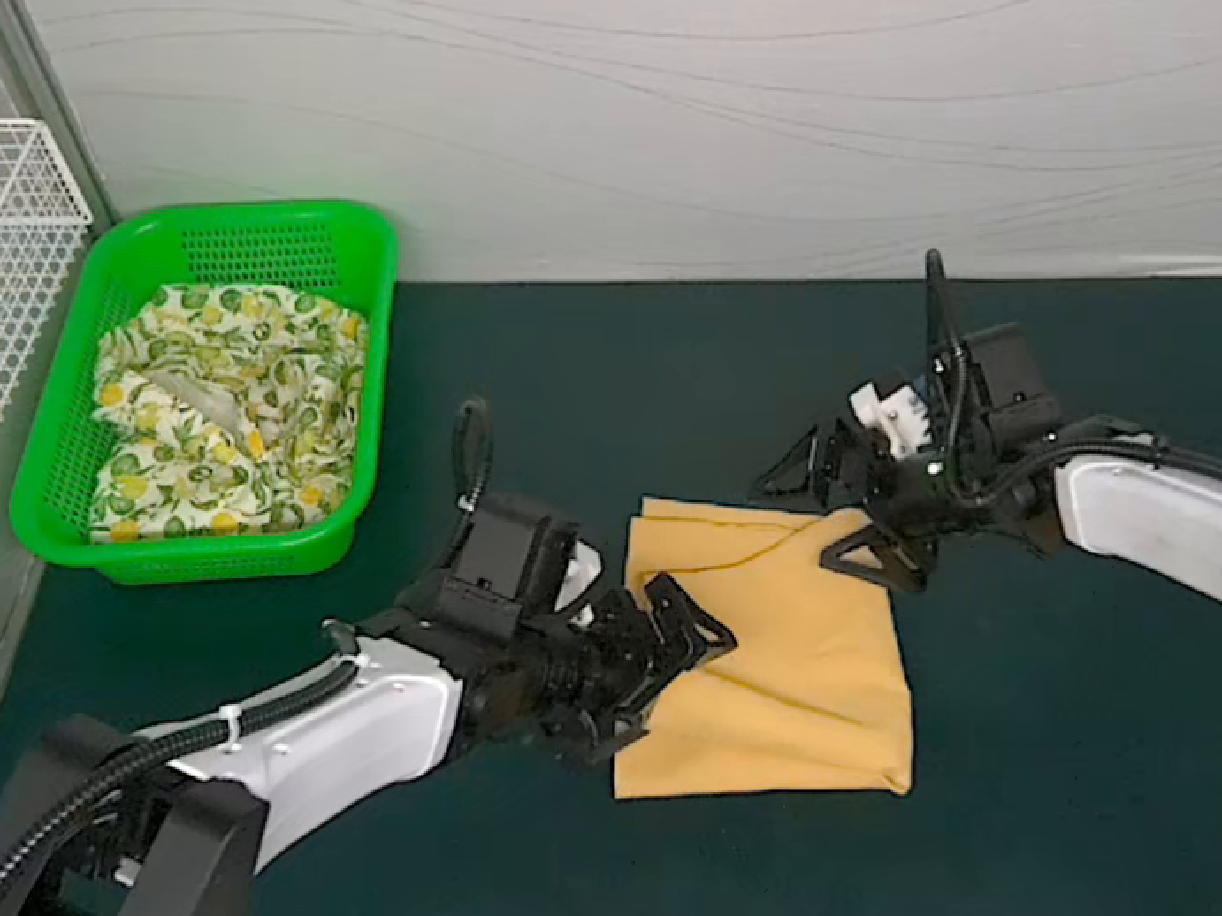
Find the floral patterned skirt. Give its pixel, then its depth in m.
(218, 409), 1.087 m
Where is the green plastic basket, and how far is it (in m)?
(347, 255), 1.191 m
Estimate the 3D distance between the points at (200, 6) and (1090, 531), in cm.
78.7
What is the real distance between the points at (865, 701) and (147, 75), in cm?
77.5
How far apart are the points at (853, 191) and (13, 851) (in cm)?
91.4
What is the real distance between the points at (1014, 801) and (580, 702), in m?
0.343
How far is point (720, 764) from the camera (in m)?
0.905
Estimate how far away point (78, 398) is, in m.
1.049
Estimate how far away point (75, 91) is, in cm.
109.6
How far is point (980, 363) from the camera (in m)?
0.817
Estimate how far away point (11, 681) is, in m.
0.980
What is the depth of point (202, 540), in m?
1.030
